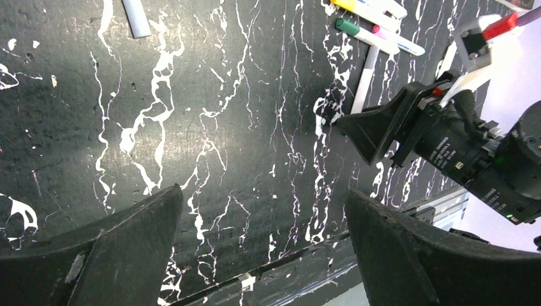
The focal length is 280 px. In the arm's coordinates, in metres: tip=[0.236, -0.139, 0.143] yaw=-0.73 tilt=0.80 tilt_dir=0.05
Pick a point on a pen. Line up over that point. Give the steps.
Pen: pixel (357, 32)
Spot straight below the gripper: (179, 136)
Offset right in the image ≈ 0.219 m
Offset up in the image ≈ 0.095 m
Image right, in the arm's axes = (cos(yaw), sin(yaw)) = (cos(-0.73), sin(-0.73)) = (0.745, -0.667)
Image up, in the arm's axes = (-sin(yaw), cos(yaw)) = (0.667, 0.745)
Move = offset right × image right + offset up × image up = 0.219 × (0.745, -0.667) + 0.095 × (0.667, 0.745) = (0.227, -0.075) m
Goal = tip + move = (0.236, -0.139) + (0.227, -0.075) = (0.463, -0.214) m
Length of the move = √(0.227² + (-0.075)²) = 0.239 m
Lined up before moving (within 0.02 m)? 0.239 ≥ 0.02, so no
